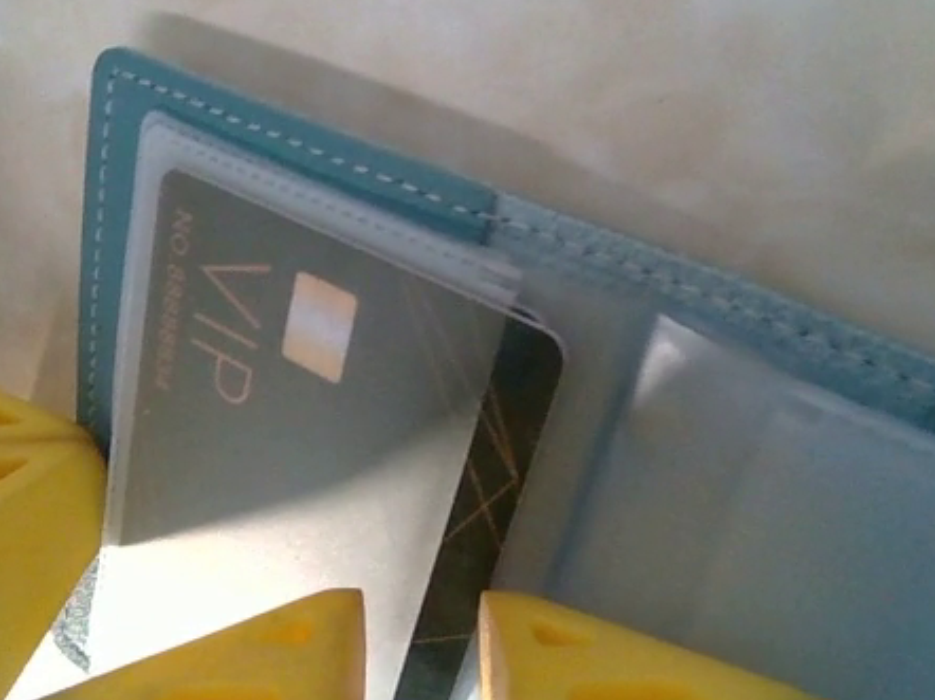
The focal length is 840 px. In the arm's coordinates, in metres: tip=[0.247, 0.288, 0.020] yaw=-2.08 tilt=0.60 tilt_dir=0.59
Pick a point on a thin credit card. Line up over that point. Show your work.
Thin credit card: at (316, 440)
Where the gripper would land: (433, 625)
Gap right in the image ~ -0.015 m
Gap up in the image ~ 0.019 m
Image right, in the arm's axes = (cos(yaw), sin(yaw)) = (cos(-2.08), sin(-2.08)) = (-0.487, -0.873)
Image up, in the arm's axes = (-sin(yaw), cos(yaw)) = (0.873, -0.487)
Move = gap right * image right + gap up * image up = -0.015 * (-0.487, -0.873) + 0.019 * (0.873, -0.487) = (0.024, 0.004) m
Goal = tip + move = (0.247, 0.288) + (0.024, 0.004) = (0.271, 0.292) m
Distance to move = sqrt(0.024**2 + 0.004**2) = 0.024 m
Lined up to begin with (within 0.02 m)? 0.024 >= 0.02, so no
